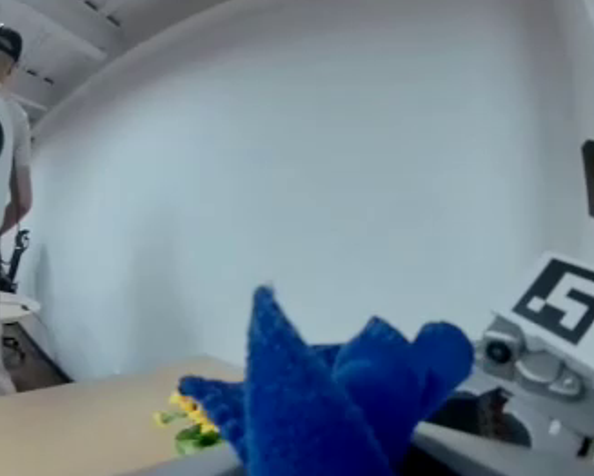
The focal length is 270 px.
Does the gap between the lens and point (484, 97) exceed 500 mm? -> yes
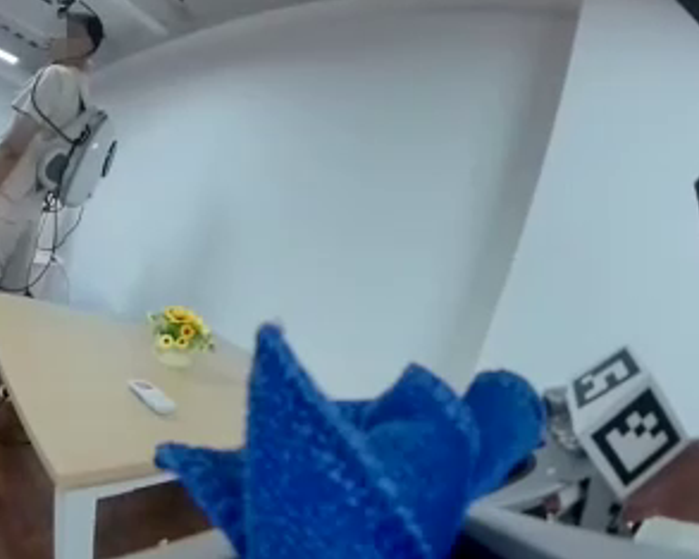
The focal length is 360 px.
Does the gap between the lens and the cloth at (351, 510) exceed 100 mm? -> no
